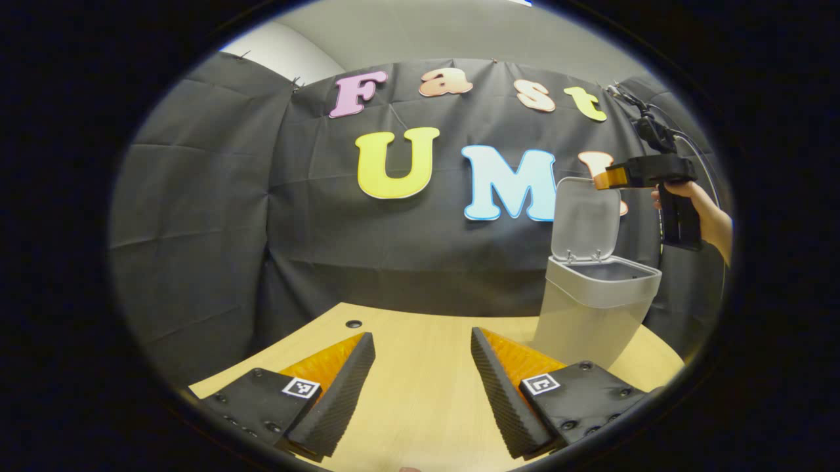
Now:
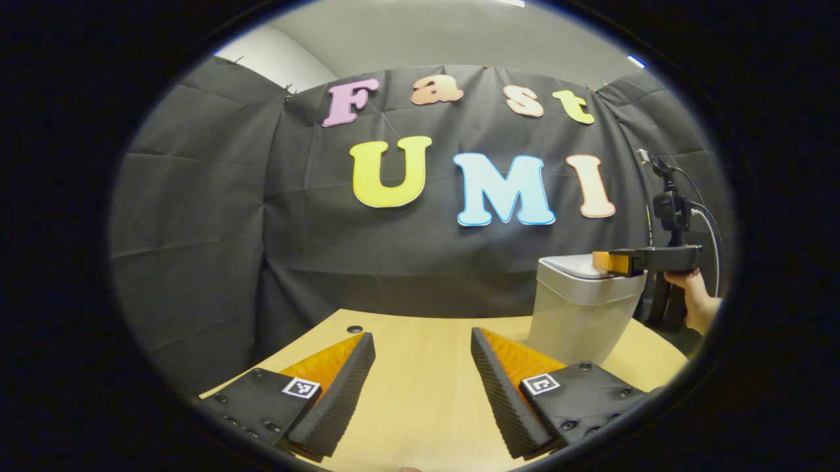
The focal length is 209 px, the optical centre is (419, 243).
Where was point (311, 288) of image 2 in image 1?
[312, 280]
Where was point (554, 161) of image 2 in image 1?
[565, 157]
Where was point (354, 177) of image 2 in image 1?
[359, 168]
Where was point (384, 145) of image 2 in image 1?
[391, 136]
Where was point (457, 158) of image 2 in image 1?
[465, 151]
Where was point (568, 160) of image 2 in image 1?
[580, 156]
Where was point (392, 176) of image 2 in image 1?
[397, 167]
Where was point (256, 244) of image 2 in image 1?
[258, 235]
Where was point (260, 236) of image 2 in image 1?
[263, 227]
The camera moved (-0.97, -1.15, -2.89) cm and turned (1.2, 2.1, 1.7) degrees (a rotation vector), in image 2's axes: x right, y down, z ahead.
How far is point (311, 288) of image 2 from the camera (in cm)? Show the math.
Match in image 1: (312, 280)
Lens distortion: too large to triangulate
Depth ≈ 88.4 cm
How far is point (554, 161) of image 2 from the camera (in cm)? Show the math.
Match in image 1: (565, 157)
Lens distortion: too large to triangulate
Depth ≈ 68.1 cm
